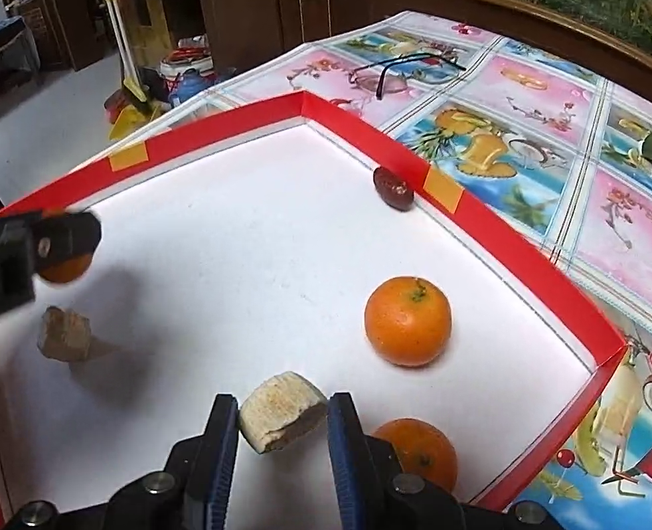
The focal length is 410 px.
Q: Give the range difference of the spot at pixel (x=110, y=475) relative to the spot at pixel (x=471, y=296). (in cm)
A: around -6 centimeters
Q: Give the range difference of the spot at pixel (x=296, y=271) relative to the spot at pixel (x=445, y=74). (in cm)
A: around -18 centimeters
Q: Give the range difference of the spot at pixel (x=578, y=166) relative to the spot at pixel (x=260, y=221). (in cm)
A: around 6 centimeters
